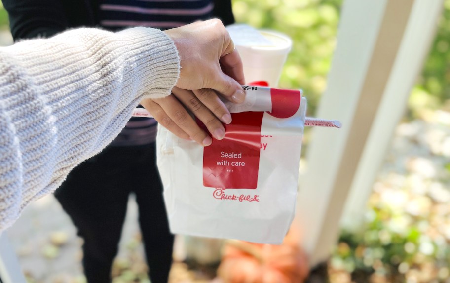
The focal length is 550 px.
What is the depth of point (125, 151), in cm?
87.5
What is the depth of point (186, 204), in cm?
71.2
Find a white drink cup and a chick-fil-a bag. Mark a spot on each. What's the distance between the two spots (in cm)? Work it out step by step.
White drink cup: pixel (265, 58), depth ≈ 72.3 cm
Chick-fil-a bag: pixel (238, 172), depth ≈ 67.8 cm
Gap across the image ≈ 15.2 cm
Depth gap = 72.3 − 67.8 = 4.5 cm
Distance = √(gap across the image² + depth gap²) = √(15.2² + 4.5²) = 15.9 cm
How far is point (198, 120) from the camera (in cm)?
64.7
